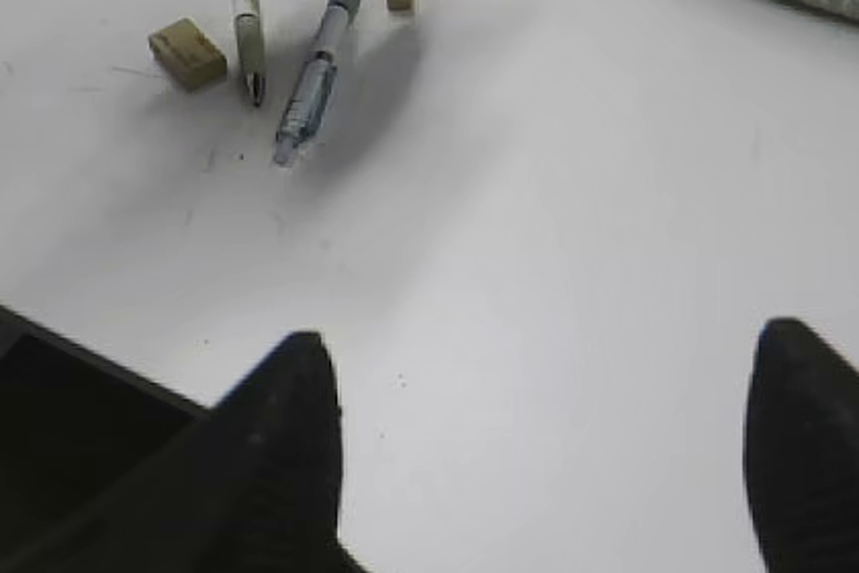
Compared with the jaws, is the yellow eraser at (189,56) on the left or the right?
left
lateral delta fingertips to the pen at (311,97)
Close to 0.099 meters left.
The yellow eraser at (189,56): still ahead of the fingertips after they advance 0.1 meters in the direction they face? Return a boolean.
True
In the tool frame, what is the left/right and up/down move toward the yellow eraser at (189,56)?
Go 0.154 meters left and 0.060 meters down.
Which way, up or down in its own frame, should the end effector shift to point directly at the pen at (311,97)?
Move down.
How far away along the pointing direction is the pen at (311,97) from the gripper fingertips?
Roughly 0.322 meters.
